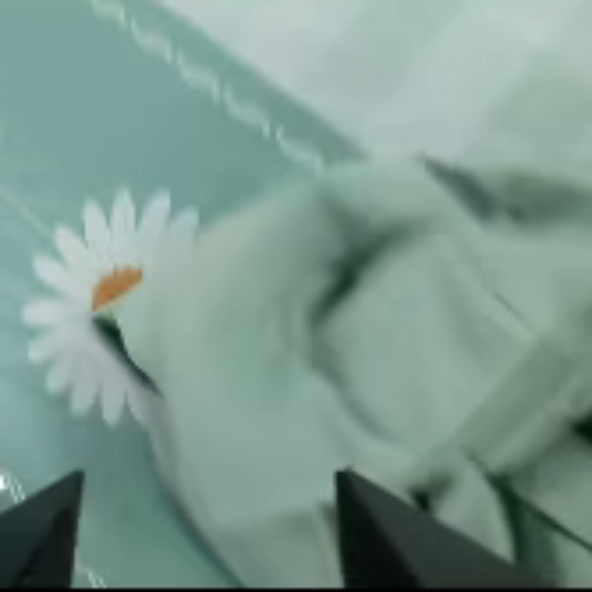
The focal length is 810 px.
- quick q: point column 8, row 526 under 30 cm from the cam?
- yes
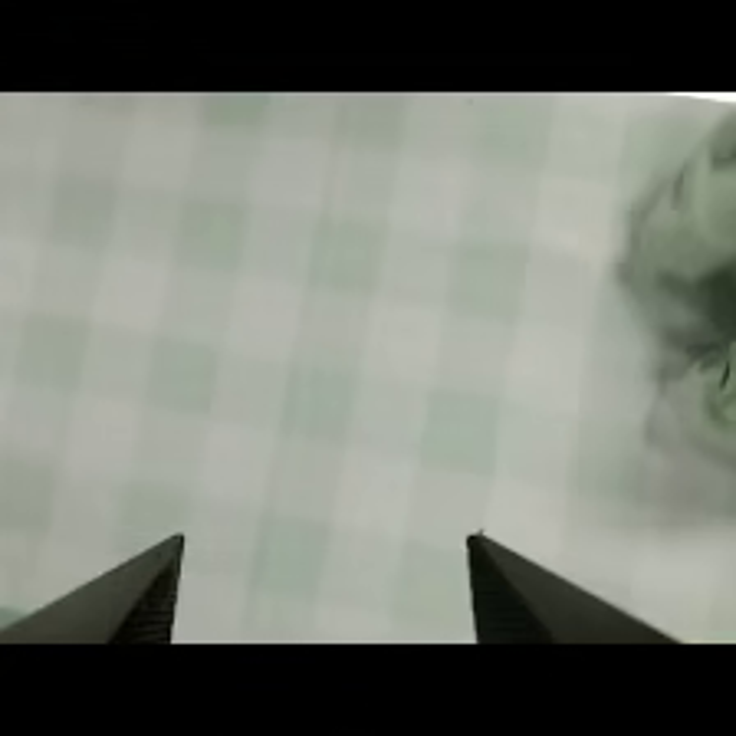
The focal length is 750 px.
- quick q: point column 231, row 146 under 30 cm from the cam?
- no
